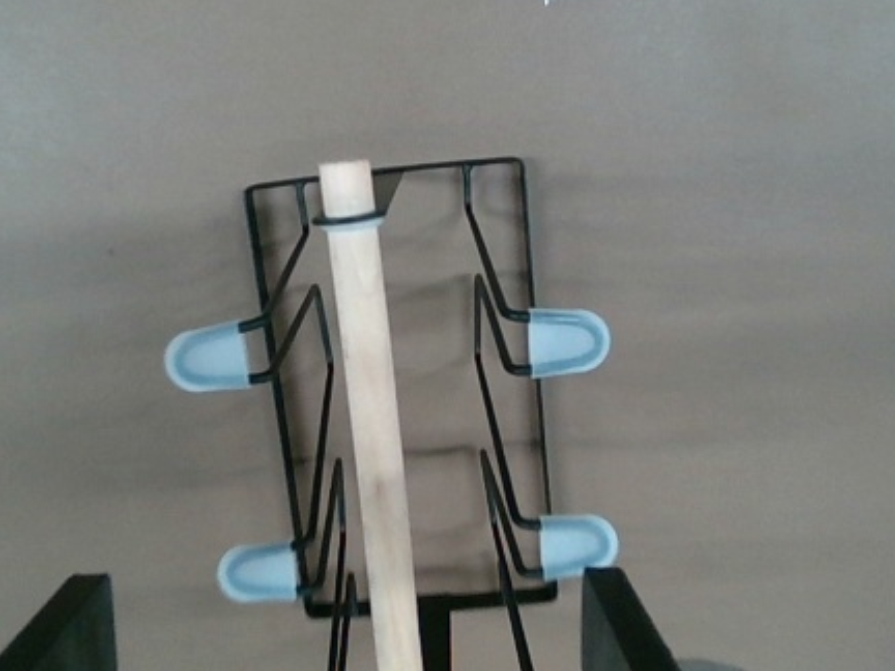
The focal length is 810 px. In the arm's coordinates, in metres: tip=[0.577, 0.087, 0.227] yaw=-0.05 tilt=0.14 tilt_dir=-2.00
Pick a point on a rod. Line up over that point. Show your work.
Rod: pixel (365, 400)
Going straight down, the gripper lands at: (376, 459)
Gap right in the picture ~ -0.003 m
Gap up in the picture ~ 0.018 m
Picture right, in the arm's axes = (cos(yaw), sin(yaw)) = (cos(-0.05), sin(-0.05)) = (0.999, -0.050)
Picture up, in the arm's axes = (-sin(yaw), cos(yaw)) = (0.050, 0.999)
Move = gap right * picture right + gap up * picture up = -0.003 * (0.999, -0.050) + 0.018 * (0.050, 0.999) = (-0.002, 0.018) m
New position = tip + move = (0.577, 0.087) + (-0.002, 0.018) = (0.575, 0.105) m
Distance to move = sqrt((-0.002)**2 + 0.018**2) = 0.018 m
Lined up to begin with (within 0.02 m)? 0.018 < 0.02, so yes
